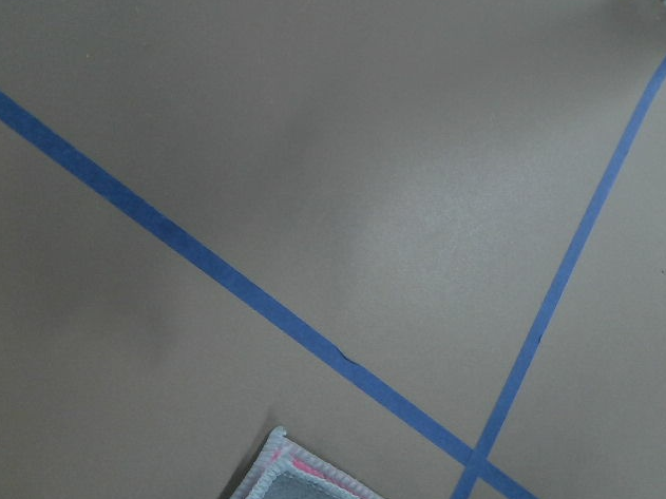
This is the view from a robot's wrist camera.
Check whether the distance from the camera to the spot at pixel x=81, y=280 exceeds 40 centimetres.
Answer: no
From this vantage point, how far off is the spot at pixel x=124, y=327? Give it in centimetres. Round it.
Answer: 22 centimetres
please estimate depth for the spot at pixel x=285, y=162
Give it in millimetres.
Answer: 254 millimetres
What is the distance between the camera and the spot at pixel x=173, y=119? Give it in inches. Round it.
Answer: 9 inches
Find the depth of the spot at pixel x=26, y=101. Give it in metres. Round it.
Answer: 0.21 metres
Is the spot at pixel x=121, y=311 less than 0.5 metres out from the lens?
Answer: yes
